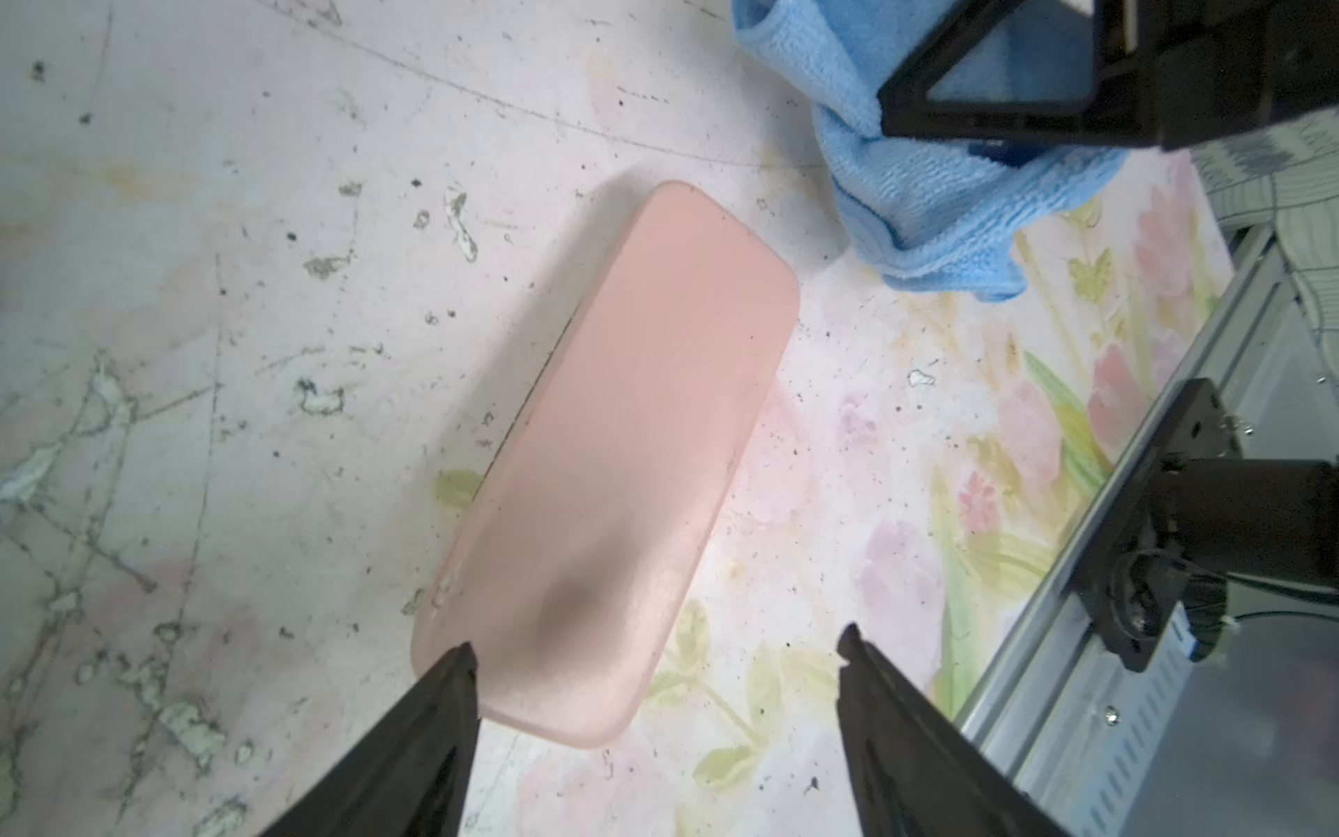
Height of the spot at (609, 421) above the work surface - 1.2 in.
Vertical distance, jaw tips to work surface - 3.0 in.
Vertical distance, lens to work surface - 6.6 in.
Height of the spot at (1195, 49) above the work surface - 4.9 in.
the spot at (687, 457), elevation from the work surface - 1.2 in.
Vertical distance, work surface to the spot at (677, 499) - 1.2 in.
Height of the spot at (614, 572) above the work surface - 1.2 in.
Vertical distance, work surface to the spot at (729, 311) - 1.2 in.
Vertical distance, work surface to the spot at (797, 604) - 0.0 in.
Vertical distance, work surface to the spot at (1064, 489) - 0.0 in.
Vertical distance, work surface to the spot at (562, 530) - 1.2 in.
